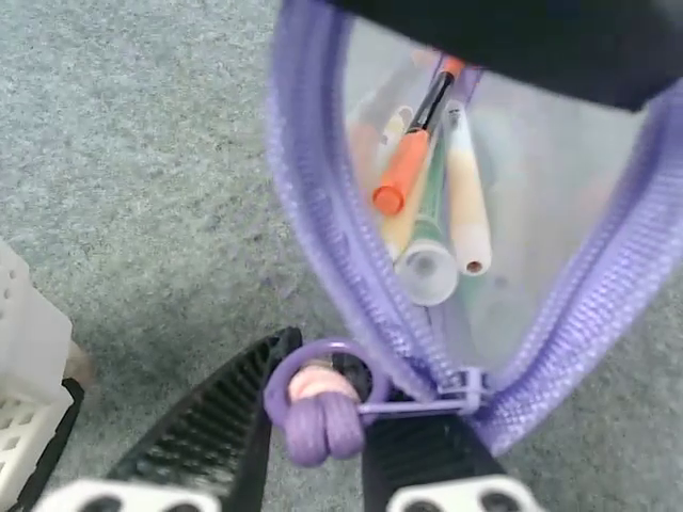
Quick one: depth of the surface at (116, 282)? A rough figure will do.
Around 27 cm.
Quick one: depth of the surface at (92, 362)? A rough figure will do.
Around 25 cm.
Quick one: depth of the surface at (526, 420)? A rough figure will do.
Around 10 cm.
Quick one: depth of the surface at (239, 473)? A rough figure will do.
Around 8 cm.
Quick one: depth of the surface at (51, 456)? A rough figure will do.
Around 22 cm.
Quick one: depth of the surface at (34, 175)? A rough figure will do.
Around 31 cm.
